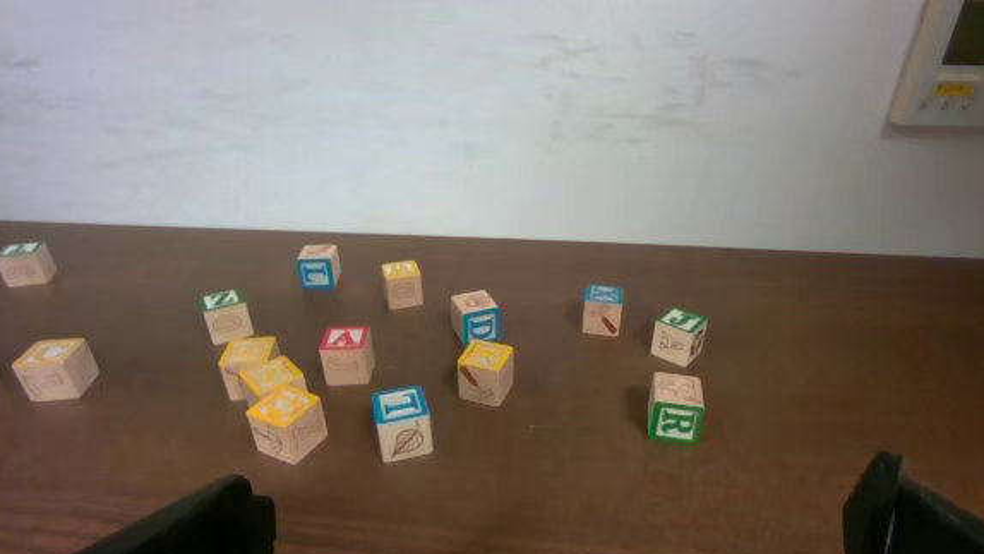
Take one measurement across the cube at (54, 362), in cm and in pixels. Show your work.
Real size ≈ 4.0 cm
Edge pixels: (53, 339), (58, 399)
Size in the image = √((58 − 53)² + (399 − 339)²) = 60 px
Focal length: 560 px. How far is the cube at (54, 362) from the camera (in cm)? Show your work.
Depth = focal length × real size / size in the image = 560 × 4.0 / 60 = 37.3 cm
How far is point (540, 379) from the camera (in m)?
0.404
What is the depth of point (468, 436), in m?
0.351
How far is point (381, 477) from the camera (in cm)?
32.1
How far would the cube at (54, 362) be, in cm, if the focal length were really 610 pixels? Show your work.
Depth = focal length × real size / size in the image = 610 × 4.0 / 60 = 40.7 cm
